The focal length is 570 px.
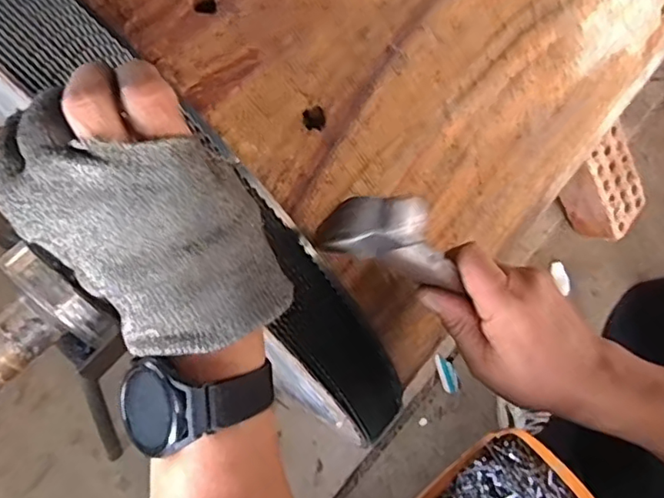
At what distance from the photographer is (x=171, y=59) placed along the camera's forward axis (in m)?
0.337

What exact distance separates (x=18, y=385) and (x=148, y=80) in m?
0.905

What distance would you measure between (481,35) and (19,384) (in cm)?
92.8

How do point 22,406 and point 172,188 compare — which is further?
point 22,406

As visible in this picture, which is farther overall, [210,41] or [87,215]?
[210,41]

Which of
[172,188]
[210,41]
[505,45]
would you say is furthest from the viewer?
[505,45]

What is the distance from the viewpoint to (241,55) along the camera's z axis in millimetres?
346

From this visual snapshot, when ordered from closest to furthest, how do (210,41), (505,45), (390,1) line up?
1. (210,41)
2. (390,1)
3. (505,45)

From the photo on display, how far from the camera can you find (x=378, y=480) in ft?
2.864

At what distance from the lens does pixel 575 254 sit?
3.297ft

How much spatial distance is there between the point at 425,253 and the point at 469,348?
7.2 centimetres

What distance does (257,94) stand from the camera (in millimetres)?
348

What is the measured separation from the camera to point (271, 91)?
0.351 meters

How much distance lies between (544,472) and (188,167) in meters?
0.417

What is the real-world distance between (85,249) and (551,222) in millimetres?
940

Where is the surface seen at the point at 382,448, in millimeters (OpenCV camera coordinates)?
(82, 312, 904)

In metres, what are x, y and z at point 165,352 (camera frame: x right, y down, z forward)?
(-0.079, 0.049, 0.281)

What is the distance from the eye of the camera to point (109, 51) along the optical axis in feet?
1.049

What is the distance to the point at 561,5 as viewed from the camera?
45.5 centimetres

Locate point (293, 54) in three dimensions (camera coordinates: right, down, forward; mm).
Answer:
(-23, -122, 356)

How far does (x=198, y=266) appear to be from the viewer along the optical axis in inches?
10.39

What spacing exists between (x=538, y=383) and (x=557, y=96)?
10.48 inches

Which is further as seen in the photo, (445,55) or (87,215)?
(445,55)
